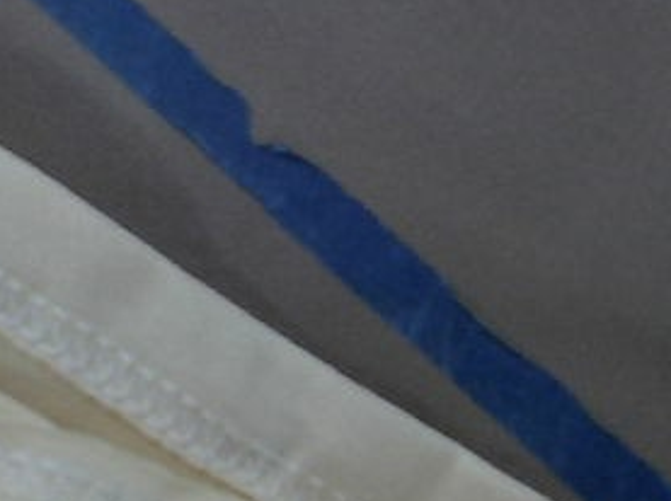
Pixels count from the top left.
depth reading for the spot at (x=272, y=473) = 14.8 cm.
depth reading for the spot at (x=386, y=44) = 15.6 cm.
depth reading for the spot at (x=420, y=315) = 15.4 cm.
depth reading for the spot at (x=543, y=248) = 15.3 cm.
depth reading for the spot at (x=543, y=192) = 15.4 cm.
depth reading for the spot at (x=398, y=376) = 15.3 cm.
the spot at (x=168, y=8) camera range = 15.7 cm.
